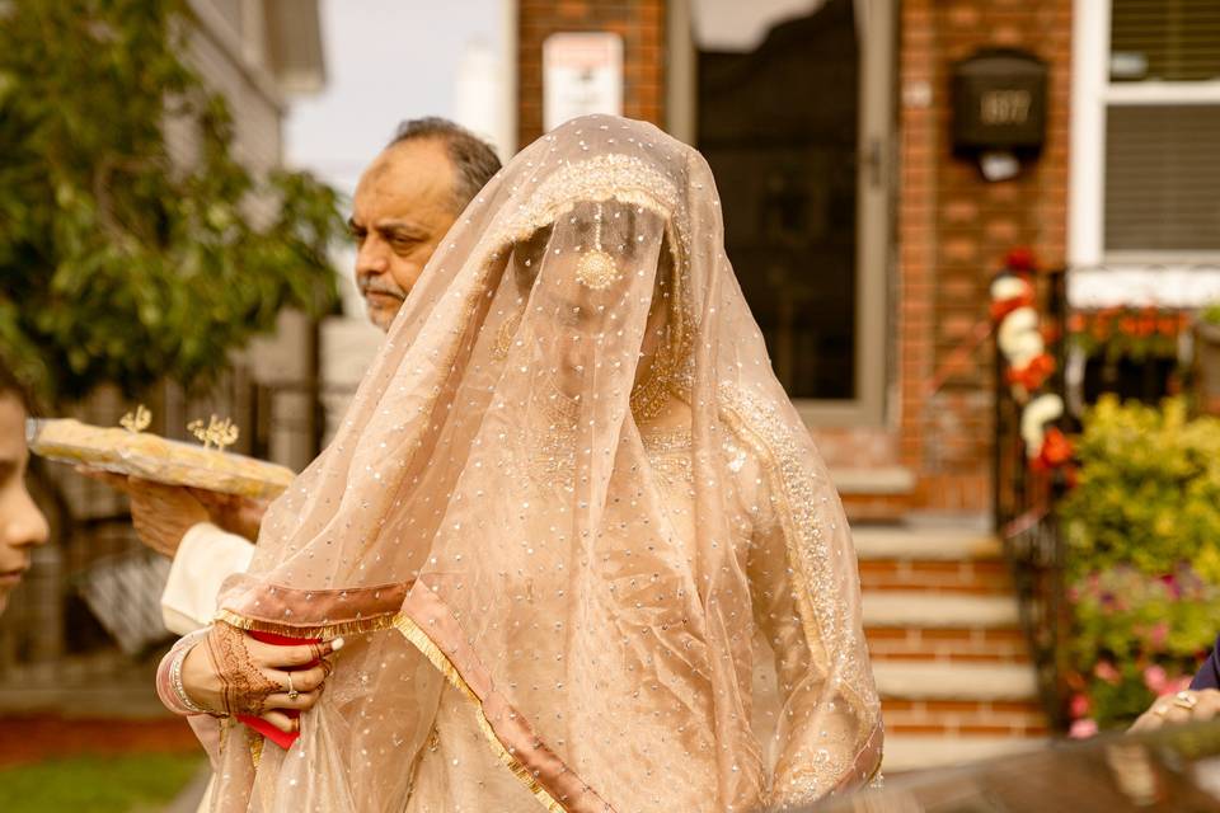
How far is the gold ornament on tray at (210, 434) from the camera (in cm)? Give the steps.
Opposite edges: (187, 426), (239, 436)
Real size ≈ 9.4 cm
Size in the image = √((239 − 187)² + (436 − 426)²) = 53 px
Focal length ≈ 1310 px
Depth = focal length × real size / size in the image = 1310 × 9.4 / 53 = 232.3 cm
